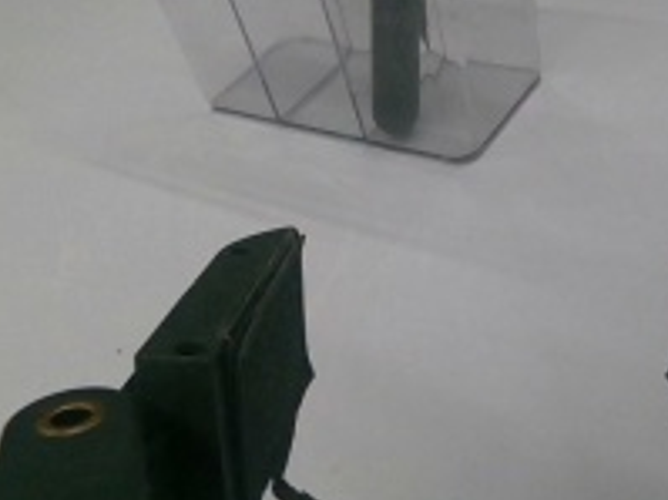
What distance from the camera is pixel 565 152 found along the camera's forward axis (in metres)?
0.230

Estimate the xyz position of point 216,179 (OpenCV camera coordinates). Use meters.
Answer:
(-0.041, -0.025, 0.272)

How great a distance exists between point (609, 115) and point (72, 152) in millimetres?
212

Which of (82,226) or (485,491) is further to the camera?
(82,226)

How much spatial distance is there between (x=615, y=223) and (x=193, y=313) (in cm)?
15.3

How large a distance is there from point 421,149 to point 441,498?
0.404ft

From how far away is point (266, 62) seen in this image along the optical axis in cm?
26.3

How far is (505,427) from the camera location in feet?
0.544

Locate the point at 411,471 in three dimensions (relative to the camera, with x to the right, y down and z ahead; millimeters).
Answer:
(18, 51, 165)

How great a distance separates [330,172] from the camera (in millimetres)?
256

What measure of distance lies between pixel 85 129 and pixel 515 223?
0.198 metres

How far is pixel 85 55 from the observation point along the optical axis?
380mm

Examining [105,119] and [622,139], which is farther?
[105,119]

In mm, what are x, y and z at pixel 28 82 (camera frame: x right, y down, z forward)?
(-144, -80, 374)

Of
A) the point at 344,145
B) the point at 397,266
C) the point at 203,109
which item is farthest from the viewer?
the point at 203,109

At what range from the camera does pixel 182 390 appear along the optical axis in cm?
7.5

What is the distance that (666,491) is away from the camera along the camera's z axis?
0.143 m

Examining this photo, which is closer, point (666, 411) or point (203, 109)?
point (666, 411)

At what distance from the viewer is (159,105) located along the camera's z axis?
0.323m

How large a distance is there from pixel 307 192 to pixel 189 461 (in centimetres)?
17.9

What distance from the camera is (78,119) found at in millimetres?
333

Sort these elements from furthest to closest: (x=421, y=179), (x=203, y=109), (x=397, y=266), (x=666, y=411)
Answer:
(x=203, y=109), (x=421, y=179), (x=397, y=266), (x=666, y=411)

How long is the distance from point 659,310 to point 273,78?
157mm
